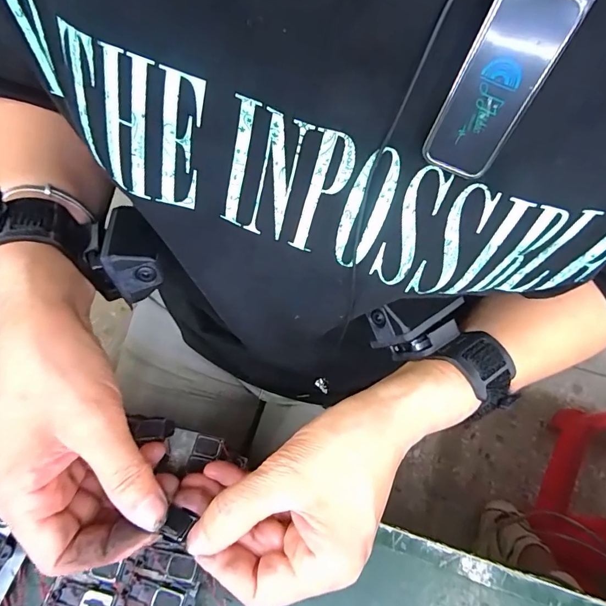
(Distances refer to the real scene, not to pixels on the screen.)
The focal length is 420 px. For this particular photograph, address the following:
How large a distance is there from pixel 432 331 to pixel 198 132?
17.0 centimetres

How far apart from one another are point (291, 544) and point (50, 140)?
0.892ft

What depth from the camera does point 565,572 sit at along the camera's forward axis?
68.3 cm

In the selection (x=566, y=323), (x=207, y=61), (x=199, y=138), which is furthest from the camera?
(x=566, y=323)

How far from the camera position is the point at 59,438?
0.19 metres

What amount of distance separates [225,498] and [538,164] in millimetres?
195

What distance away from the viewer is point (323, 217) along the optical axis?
0.679 ft

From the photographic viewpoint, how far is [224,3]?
0.16 meters

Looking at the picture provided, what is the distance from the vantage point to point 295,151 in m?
0.19

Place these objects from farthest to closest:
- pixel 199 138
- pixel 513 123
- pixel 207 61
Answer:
pixel 199 138 → pixel 207 61 → pixel 513 123

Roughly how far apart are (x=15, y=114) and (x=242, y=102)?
18.3cm

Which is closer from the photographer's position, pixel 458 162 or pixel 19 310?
pixel 458 162

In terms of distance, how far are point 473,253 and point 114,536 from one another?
0.21 metres

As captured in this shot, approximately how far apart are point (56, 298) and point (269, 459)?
12.9 cm

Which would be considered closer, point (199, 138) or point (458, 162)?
point (458, 162)

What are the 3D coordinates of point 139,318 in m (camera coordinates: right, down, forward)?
(-0.158, 0.016, 0.413)

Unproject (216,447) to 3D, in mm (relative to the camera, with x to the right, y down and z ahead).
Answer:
(-54, 91, 263)

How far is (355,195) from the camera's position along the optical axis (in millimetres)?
196

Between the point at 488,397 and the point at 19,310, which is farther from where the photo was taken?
the point at 488,397

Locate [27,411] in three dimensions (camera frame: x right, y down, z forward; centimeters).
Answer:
(-12.1, 4.8, 18.6)

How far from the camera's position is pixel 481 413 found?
0.24 m

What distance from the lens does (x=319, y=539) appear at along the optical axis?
0.612 feet

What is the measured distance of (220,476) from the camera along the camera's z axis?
0.23 metres
